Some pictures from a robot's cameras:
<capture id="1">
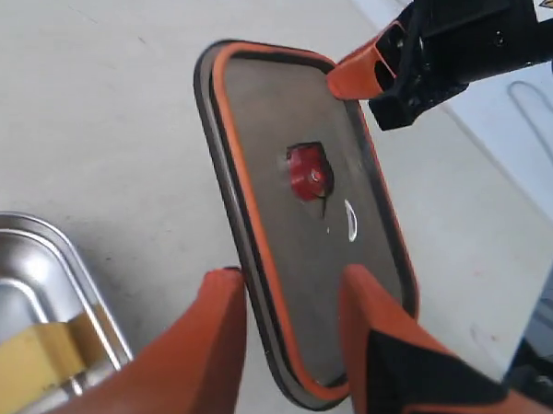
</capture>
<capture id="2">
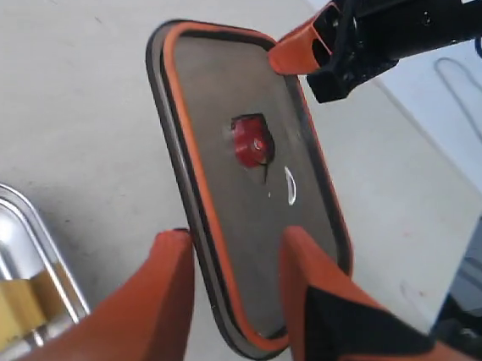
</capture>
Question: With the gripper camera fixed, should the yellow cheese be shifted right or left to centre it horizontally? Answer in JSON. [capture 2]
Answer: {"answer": "right"}

